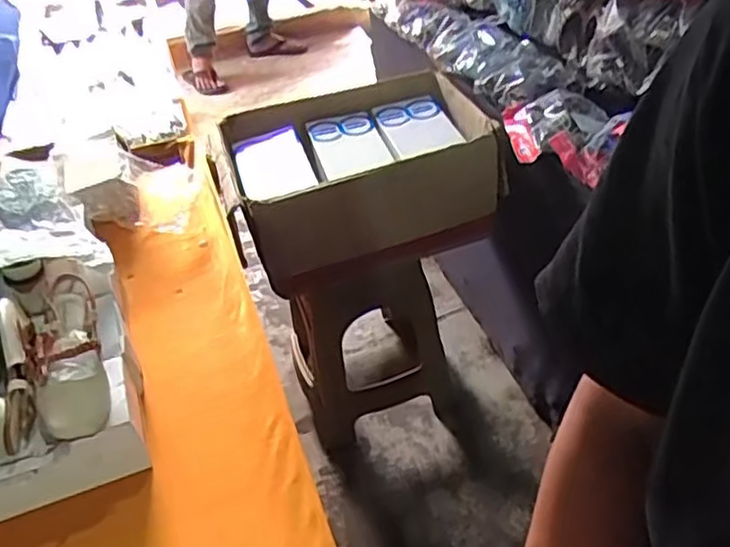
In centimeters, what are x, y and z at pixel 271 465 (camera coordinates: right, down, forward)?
(-11.6, 23.9, 86.7)

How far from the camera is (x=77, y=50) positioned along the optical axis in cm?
203.8

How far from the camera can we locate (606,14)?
1340mm

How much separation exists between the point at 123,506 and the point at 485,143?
36.23 inches

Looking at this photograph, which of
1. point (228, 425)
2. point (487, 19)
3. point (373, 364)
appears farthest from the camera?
point (373, 364)

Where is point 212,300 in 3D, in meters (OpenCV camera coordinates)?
(-0.247, 0.043, 1.131)

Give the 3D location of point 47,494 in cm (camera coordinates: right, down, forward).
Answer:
(-38.1, 26.5, 84.0)

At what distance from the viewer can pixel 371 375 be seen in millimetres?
1952

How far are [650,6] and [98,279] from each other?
3.470 ft

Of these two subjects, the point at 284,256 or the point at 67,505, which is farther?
the point at 284,256

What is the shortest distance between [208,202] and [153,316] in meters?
0.277

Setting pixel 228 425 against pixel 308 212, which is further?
pixel 308 212

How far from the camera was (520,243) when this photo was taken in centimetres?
148.5

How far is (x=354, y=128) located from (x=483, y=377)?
0.743m

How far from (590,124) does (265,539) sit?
94.1cm

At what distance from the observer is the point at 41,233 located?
1016 millimetres

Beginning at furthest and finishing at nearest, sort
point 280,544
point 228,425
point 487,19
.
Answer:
1. point 487,19
2. point 228,425
3. point 280,544

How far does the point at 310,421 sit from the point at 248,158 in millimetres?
670

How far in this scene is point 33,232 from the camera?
1.015m

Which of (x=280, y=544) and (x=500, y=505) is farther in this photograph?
(x=500, y=505)

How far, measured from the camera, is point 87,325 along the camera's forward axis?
3.076 ft

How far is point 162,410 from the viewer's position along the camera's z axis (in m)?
0.970

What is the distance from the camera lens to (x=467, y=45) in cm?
161.9
